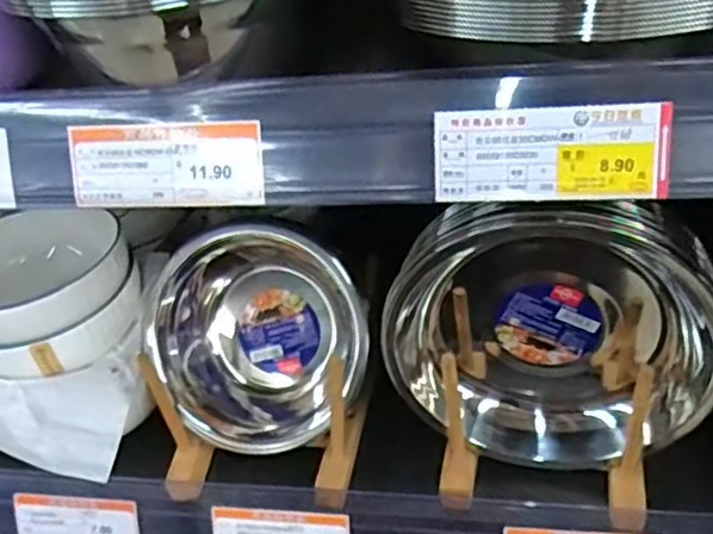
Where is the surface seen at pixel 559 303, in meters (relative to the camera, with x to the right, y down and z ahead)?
(0.123, 0.022, 0.428)

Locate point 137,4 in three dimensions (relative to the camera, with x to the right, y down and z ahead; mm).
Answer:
(-99, -119, 320)

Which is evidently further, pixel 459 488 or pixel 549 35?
pixel 459 488

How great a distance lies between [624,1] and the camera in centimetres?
31.4

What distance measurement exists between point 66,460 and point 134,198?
0.631 ft

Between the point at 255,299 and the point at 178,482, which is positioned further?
the point at 255,299

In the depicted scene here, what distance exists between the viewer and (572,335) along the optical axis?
0.439 m

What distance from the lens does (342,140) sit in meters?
0.322

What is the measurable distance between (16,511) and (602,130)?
475 millimetres

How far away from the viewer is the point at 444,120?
30.1cm

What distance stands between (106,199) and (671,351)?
326mm

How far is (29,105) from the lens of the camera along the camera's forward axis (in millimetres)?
339

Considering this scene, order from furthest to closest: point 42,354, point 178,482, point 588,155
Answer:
point 178,482, point 42,354, point 588,155

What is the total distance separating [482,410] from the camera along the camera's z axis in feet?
1.428

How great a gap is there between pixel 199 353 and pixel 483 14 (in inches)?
12.30

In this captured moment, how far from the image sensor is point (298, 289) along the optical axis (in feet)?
1.750

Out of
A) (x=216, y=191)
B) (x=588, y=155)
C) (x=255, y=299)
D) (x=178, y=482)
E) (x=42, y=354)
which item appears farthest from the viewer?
(x=255, y=299)

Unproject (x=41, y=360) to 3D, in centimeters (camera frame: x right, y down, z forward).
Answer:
(-20.0, 5.9, 44.8)

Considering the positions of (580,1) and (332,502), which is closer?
(580,1)

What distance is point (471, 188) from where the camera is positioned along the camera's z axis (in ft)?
1.003

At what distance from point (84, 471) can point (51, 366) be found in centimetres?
7.2

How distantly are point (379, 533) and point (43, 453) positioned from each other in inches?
8.60

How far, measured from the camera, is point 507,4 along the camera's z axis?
1.079 ft
